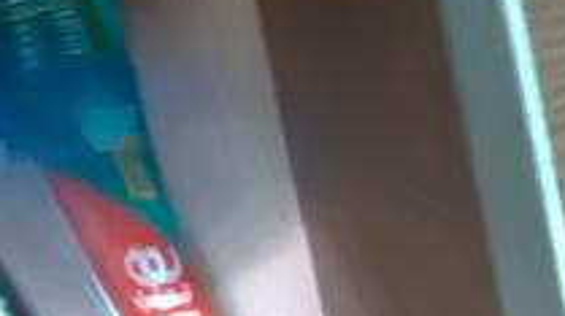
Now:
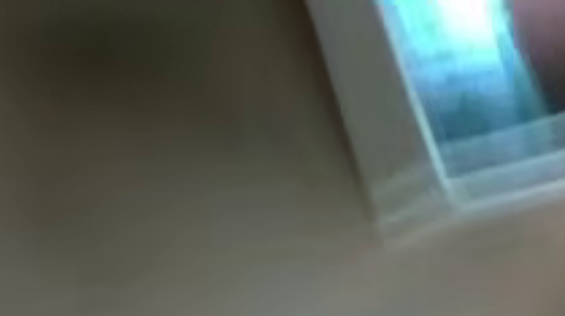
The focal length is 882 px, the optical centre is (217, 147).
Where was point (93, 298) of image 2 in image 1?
out of view
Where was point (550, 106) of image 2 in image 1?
out of view
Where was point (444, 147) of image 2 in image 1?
out of view
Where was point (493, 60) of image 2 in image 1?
out of view
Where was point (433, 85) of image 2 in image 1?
out of view
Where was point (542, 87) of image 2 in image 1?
out of view
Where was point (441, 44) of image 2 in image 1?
out of view
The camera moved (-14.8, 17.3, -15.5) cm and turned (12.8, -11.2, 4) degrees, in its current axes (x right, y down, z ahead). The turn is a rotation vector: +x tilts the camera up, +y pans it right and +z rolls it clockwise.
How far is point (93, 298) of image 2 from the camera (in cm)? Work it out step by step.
In image 1: out of view, so can't triangulate
Depth ~ 28.9 cm
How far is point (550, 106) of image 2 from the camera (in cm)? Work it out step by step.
In image 1: out of view, so can't triangulate
Depth ~ 29.7 cm
